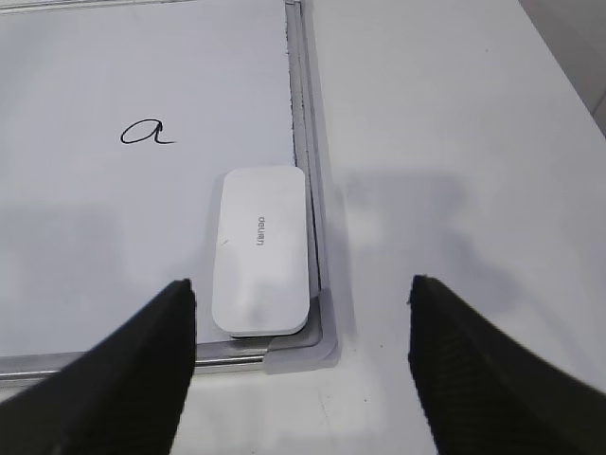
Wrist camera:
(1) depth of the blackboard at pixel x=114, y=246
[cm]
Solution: 35.0 cm
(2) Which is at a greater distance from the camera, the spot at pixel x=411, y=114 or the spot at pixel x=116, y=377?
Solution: the spot at pixel x=411, y=114
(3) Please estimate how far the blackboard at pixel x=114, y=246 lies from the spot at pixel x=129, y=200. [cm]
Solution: 4.3 cm
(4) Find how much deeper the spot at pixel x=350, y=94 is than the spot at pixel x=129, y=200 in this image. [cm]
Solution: 6.9 cm
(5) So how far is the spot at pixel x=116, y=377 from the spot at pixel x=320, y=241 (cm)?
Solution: 27.3 cm
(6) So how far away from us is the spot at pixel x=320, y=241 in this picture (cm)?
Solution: 34.5 cm
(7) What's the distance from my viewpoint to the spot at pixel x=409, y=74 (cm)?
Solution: 45.7 cm
